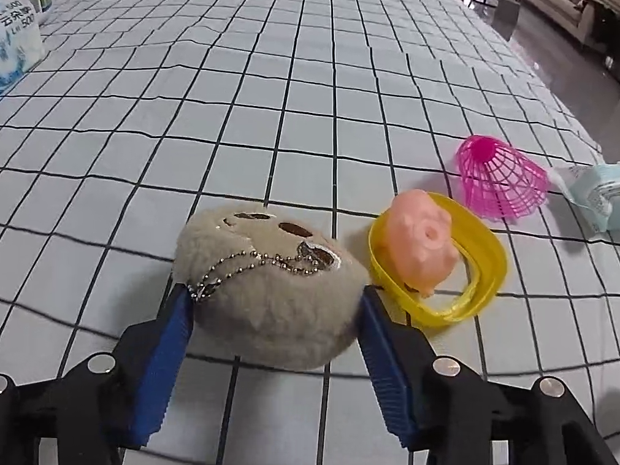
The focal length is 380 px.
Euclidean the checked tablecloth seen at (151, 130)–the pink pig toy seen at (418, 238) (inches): 7.5
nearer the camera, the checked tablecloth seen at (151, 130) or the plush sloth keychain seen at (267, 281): plush sloth keychain
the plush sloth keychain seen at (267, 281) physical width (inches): 2.5
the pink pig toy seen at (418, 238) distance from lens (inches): 6.4
